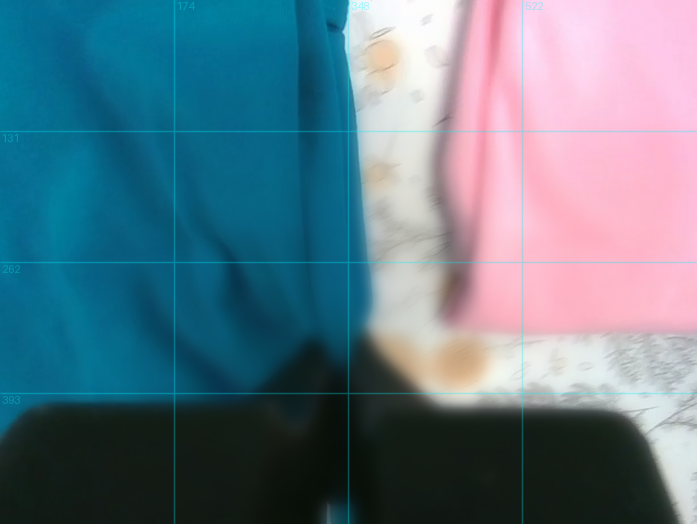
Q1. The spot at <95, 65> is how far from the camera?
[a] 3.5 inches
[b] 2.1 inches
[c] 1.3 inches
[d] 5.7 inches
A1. d

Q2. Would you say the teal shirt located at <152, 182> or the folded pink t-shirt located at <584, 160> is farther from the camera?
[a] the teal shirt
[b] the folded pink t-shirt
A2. b

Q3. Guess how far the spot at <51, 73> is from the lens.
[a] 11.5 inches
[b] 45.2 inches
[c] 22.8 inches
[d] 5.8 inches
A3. d

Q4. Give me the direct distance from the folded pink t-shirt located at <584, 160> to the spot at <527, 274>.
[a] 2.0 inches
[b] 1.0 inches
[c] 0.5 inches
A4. a

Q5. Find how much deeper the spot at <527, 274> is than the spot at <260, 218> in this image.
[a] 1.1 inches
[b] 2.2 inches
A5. b

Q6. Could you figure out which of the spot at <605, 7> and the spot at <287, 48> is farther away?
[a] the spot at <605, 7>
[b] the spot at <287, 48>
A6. a

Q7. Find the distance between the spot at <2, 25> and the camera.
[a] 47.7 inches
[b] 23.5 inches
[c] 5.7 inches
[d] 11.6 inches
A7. c

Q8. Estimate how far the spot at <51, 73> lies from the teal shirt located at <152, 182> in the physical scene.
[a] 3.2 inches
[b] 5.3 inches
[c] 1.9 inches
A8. c

